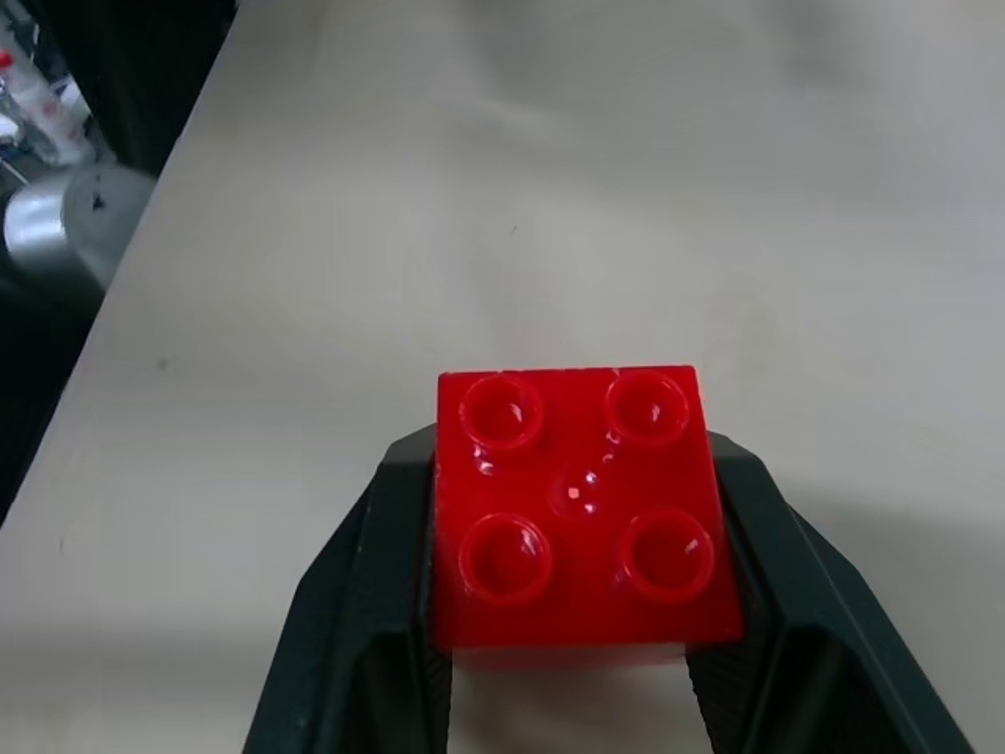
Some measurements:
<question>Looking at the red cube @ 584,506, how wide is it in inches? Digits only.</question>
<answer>1.2</answer>
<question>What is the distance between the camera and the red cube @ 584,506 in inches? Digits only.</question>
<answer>2.7</answer>
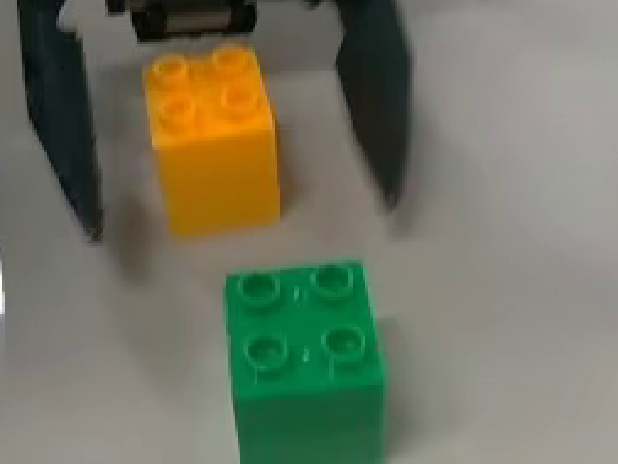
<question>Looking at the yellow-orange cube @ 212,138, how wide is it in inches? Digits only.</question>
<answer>1.2</answer>
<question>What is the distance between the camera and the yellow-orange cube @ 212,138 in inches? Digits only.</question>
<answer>9.2</answer>
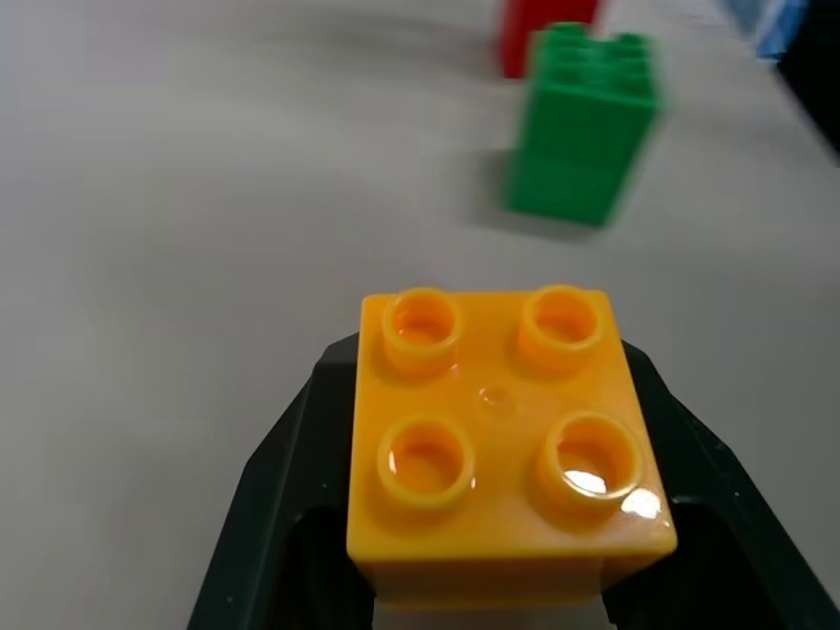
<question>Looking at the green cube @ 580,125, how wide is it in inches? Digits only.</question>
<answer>1.2</answer>
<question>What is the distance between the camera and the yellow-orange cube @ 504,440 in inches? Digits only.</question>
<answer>2.4</answer>
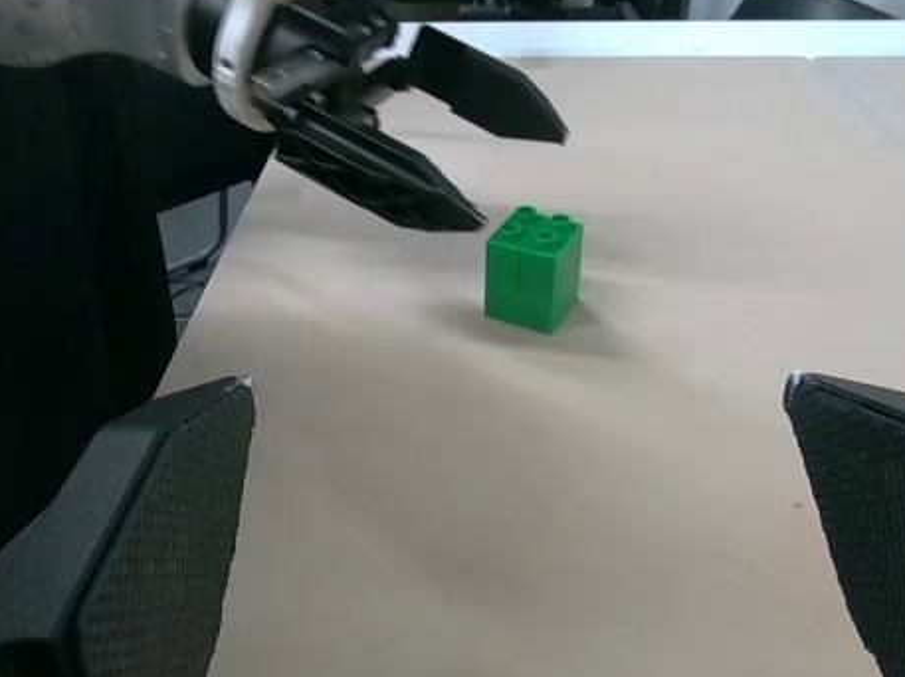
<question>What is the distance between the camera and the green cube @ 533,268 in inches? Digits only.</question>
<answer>11.5</answer>
